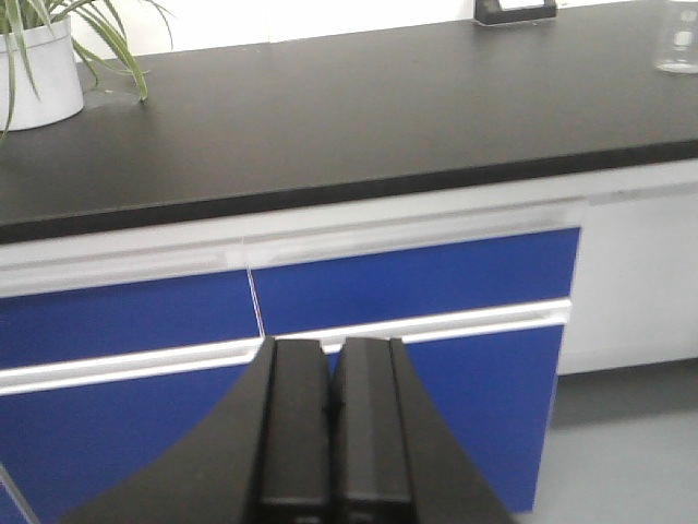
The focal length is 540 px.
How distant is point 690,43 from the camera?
627 mm

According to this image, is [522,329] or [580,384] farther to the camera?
[580,384]

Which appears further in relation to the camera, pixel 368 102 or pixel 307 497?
pixel 368 102

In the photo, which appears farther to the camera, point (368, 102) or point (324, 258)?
point (368, 102)

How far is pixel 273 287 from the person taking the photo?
0.594 meters

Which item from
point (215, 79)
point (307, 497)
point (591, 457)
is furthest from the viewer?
point (591, 457)

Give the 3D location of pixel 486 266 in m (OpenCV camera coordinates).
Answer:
(0.169, 0.033, 0.605)

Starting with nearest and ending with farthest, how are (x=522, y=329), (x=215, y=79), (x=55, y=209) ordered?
(x=55, y=209)
(x=522, y=329)
(x=215, y=79)

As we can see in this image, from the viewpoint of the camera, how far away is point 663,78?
0.654 meters

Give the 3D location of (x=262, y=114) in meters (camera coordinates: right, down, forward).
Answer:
(-0.097, -0.162, 0.704)

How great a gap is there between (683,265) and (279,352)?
1317 millimetres

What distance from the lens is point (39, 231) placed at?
49.7cm

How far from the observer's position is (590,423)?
4.215 feet

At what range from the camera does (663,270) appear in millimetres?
1185

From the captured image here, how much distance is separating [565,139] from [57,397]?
63.0 cm

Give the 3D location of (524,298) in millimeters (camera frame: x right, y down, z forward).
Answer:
(222, 72, 638)

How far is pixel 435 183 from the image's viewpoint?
509 mm

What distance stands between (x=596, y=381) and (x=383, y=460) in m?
1.511

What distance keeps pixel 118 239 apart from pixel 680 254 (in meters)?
1.142

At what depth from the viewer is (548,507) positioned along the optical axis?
3.652 feet

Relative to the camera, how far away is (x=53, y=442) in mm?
679

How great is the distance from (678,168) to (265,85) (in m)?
0.555

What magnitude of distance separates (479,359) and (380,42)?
1.943ft
